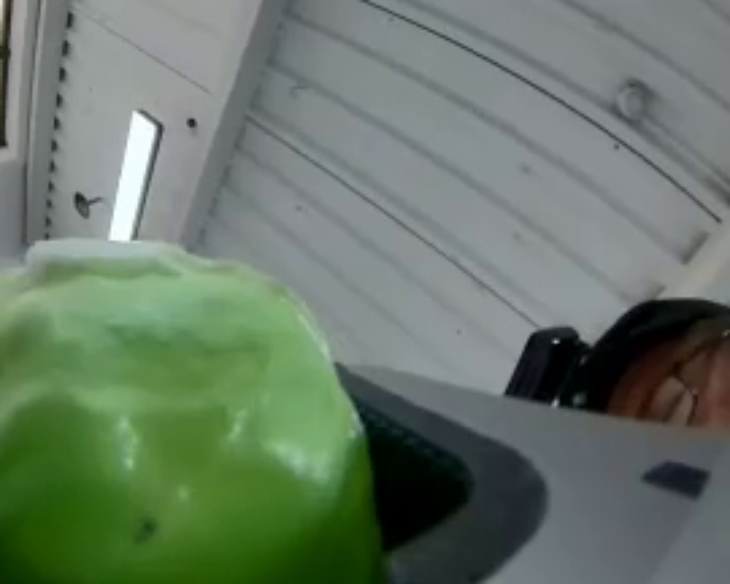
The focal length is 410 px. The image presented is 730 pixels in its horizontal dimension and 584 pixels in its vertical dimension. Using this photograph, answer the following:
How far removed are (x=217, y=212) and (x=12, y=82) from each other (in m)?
2.231

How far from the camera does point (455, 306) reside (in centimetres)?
186.5

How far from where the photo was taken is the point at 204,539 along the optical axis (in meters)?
0.068

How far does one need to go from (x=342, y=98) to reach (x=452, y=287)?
2.974ft

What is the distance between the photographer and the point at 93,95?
215.6 centimetres

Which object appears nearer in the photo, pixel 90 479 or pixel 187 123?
pixel 90 479

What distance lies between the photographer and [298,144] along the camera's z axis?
1.785 metres

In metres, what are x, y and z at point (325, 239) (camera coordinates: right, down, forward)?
(-0.177, -0.244, 1.963)

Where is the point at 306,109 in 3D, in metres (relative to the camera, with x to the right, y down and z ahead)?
(-0.216, -0.792, 1.693)

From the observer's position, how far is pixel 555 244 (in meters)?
1.600

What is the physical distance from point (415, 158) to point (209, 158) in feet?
3.122

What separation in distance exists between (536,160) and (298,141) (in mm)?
978

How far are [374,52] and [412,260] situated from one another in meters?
0.870

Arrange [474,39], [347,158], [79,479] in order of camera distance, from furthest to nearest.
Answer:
1. [347,158]
2. [474,39]
3. [79,479]

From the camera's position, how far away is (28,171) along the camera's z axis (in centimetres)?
261.4

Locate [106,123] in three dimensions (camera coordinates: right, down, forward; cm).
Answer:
(-170.6, -112.6, 222.0)

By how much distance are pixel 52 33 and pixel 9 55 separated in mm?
501

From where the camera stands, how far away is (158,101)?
196.8 centimetres

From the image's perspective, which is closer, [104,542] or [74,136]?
[104,542]

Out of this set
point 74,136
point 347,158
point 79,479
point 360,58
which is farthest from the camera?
point 74,136

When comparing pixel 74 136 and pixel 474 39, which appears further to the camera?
pixel 74 136

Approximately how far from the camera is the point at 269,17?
1.429m

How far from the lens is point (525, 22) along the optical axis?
1.275m
